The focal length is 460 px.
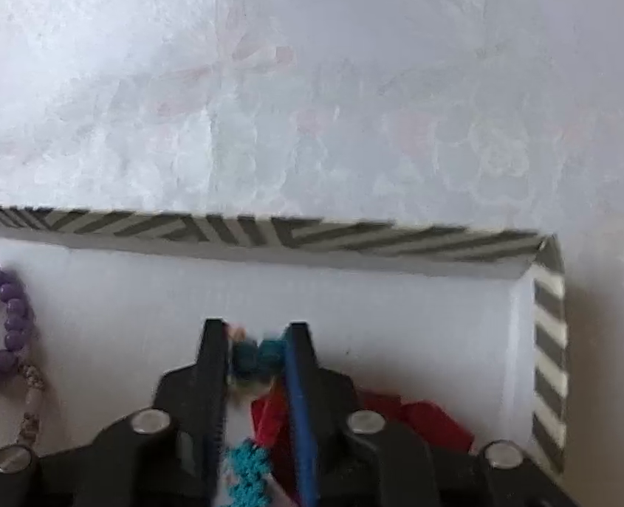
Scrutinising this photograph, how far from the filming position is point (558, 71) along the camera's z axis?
150 mm

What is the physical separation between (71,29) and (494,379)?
250 millimetres

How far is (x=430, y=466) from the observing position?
0.07 m

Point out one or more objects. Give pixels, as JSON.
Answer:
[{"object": "silvery bangle", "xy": [4, 416]}]

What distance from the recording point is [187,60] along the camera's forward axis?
177mm

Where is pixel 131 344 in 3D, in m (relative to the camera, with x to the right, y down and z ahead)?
(-0.067, 0.035, 0.158)

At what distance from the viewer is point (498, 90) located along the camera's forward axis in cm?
15.6

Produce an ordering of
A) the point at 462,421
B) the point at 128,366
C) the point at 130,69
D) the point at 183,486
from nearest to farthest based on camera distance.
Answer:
1. the point at 183,486
2. the point at 462,421
3. the point at 128,366
4. the point at 130,69

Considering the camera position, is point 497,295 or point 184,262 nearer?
point 497,295

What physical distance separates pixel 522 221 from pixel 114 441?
14.2 centimetres

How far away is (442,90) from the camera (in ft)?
0.53

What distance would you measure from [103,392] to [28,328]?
0.165 feet

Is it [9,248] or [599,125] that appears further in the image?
[9,248]

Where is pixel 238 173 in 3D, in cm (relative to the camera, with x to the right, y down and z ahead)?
(-2.9, -3.2, 17.5)

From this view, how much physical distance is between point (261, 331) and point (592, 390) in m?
0.12

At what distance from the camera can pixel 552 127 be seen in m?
0.15

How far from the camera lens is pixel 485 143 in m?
0.16

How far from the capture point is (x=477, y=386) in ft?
0.44
